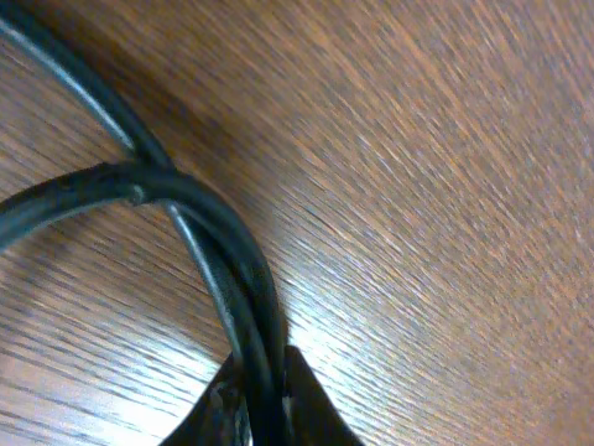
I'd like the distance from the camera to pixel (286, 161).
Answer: 8.3 cm
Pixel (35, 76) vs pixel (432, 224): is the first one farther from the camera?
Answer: No
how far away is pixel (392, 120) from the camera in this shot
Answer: 8.6 cm
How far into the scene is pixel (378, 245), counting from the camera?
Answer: 9.7 cm
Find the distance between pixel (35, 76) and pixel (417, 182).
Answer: 7.9 cm
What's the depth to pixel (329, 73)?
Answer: 7.9 cm
